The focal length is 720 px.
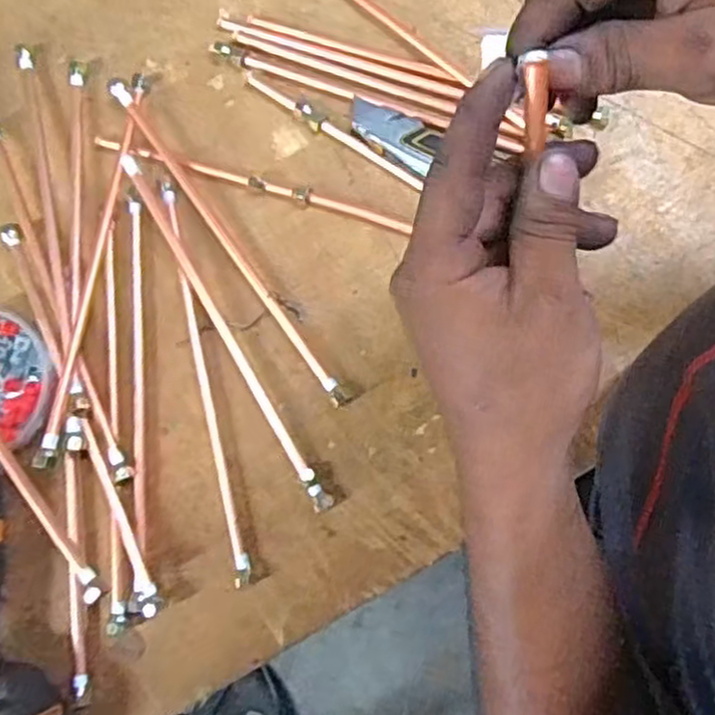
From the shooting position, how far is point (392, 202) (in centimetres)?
54.8

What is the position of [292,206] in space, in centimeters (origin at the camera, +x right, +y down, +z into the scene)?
(-4.8, -11.9, 56.4)

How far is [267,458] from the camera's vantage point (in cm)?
54.9

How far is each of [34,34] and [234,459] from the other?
1.270 ft

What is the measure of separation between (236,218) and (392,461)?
8.61 inches

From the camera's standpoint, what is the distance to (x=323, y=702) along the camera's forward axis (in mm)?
1286

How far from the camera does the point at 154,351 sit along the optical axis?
1.857ft

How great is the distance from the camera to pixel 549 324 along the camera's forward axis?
243mm

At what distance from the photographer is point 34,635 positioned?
552 millimetres

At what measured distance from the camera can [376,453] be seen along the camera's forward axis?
53.3 cm

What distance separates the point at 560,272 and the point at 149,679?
0.438 metres

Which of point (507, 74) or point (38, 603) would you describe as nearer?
point (507, 74)

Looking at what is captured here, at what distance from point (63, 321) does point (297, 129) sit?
8.90 inches

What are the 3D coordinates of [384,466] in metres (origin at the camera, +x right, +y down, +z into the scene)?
(0.023, 0.076, 0.533)

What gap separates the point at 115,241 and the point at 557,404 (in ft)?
1.409

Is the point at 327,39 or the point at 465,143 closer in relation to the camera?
the point at 465,143

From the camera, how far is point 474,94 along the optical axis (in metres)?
0.236

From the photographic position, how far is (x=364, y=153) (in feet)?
1.822

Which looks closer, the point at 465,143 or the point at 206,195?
the point at 465,143

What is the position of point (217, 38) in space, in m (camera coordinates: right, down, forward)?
(-0.111, -0.261, 0.583)

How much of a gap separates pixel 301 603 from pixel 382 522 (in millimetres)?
77
